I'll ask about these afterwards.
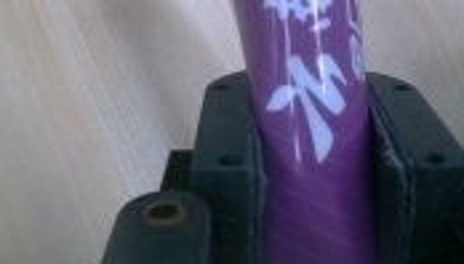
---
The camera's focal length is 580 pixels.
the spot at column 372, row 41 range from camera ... 202 millimetres.
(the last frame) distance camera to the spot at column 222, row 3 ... 204 millimetres.
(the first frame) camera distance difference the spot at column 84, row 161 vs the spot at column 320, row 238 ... 97 millimetres.
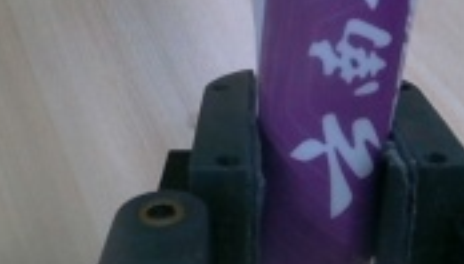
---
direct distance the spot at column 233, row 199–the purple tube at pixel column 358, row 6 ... 30 millimetres.
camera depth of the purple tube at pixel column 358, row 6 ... 74 millimetres.
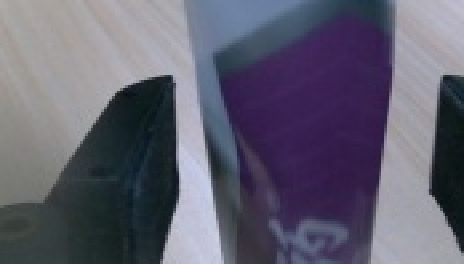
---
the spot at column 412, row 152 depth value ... 253 millimetres.
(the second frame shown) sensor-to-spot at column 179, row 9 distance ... 218 millimetres.
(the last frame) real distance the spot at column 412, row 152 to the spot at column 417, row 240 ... 42 millimetres.
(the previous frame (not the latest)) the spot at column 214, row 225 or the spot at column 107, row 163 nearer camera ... The spot at column 214, row 225.
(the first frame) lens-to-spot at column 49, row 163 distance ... 180 millimetres.
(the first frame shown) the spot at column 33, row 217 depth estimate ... 174 millimetres.
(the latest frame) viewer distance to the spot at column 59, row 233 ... 70 millimetres.
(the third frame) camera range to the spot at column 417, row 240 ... 228 millimetres.
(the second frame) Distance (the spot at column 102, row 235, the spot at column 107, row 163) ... 24 millimetres.
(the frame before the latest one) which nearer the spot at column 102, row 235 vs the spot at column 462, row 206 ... The spot at column 462, row 206.
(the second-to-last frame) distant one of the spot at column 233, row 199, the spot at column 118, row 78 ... The spot at column 118, row 78.
